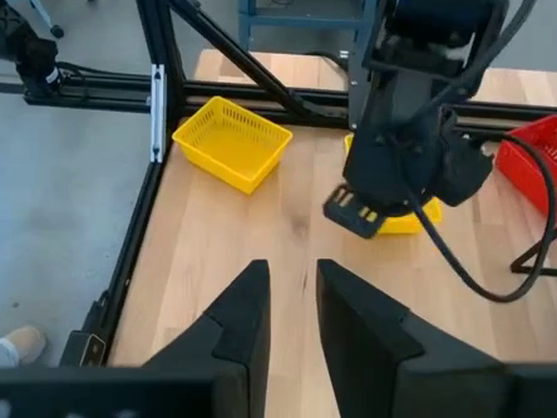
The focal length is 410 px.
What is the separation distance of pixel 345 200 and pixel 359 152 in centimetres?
6.9

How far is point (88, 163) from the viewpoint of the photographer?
1.579 meters

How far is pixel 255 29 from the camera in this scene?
2120mm

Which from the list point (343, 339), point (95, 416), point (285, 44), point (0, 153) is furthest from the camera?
point (285, 44)

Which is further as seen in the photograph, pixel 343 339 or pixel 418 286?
pixel 418 286

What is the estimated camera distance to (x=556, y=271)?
57.2 centimetres

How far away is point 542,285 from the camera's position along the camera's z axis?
22.15 inches

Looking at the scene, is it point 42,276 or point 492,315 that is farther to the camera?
point 42,276

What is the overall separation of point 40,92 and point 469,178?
2.254 feet

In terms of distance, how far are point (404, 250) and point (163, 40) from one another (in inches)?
18.14

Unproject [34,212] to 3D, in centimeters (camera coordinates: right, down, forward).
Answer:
(-91.4, 1.4, 144.2)

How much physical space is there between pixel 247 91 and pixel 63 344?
3.287 feet

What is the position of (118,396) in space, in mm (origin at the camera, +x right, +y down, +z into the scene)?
(-13, 16, 33)

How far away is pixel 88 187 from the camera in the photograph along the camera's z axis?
1.518 m

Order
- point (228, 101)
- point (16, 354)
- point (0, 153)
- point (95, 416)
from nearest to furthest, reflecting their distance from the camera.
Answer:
point (95, 416)
point (228, 101)
point (16, 354)
point (0, 153)

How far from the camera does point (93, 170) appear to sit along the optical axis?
156.4 cm

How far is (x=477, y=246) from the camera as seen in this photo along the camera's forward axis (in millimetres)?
590

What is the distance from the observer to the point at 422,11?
11.13 inches

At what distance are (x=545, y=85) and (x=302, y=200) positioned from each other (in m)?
0.526

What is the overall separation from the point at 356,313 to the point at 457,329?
1.677 ft

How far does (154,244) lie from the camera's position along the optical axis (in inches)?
22.30

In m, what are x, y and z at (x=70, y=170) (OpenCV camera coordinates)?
(-0.833, -0.157, 1.558)
